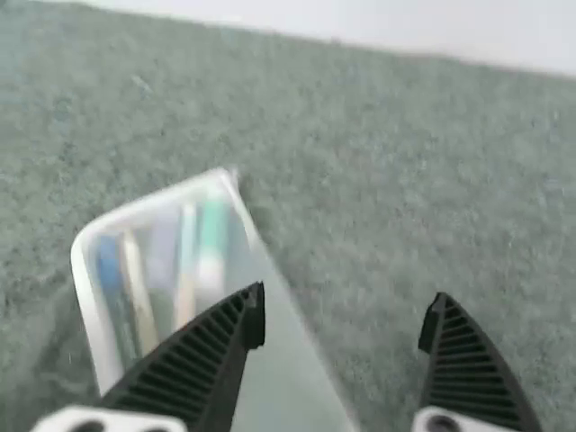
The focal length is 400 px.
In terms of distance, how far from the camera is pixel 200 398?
0.084 m

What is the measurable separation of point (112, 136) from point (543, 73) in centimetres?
41.9

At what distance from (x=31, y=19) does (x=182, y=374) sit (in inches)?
20.26

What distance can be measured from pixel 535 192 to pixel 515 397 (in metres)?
0.290

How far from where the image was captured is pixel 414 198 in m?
0.321

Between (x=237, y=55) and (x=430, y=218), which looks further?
(x=237, y=55)

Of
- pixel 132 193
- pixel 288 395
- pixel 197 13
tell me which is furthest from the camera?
pixel 197 13

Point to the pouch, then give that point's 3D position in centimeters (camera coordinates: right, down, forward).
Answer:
(161, 260), at (-9.6, 3.1, 28.9)

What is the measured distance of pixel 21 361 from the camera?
25.7 centimetres

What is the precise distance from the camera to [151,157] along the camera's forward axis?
342 millimetres

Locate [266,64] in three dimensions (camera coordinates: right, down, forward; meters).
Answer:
(-0.029, -0.153, 0.408)

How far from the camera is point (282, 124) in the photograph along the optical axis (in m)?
0.362

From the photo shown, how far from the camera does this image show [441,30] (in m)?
0.421

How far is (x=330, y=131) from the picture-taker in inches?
14.16

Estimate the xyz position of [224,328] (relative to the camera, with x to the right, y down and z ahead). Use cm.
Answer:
(-1.9, 3.0, 11.0)

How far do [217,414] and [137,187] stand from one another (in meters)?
0.268

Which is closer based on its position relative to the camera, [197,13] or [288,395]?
[288,395]

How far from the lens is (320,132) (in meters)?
0.359
